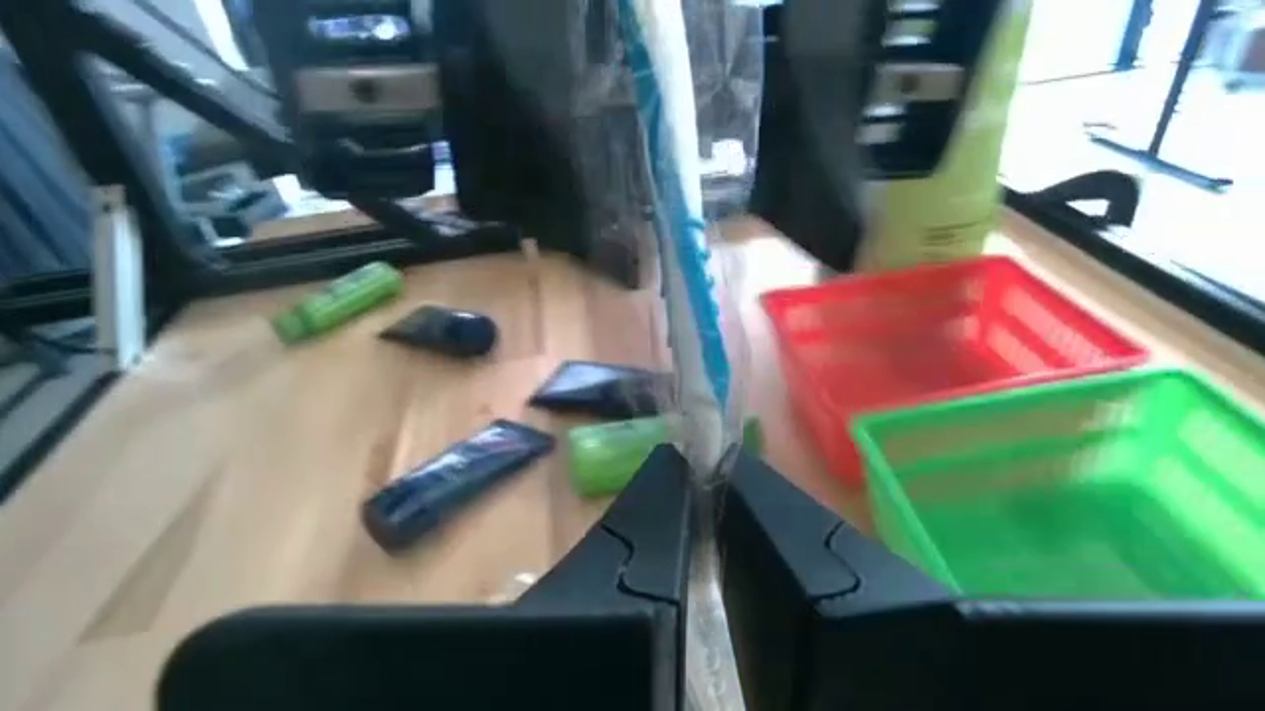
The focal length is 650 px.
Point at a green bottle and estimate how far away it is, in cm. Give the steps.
Position in the image: (366, 287)
Edge pixels: (278, 333), (397, 271)
Size in the image = sqrt((397 - 278)^2 + (333 - 271)^2) = 134 px
True size: about 9.9 cm
Depth = focal length * true size / size in the image = 650 * 9.9 / 134 = 48.0 cm
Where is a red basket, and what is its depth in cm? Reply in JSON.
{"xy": [912, 336], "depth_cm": 38.2}
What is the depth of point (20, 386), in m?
0.471
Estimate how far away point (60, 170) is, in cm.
226.5
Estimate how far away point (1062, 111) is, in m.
3.124
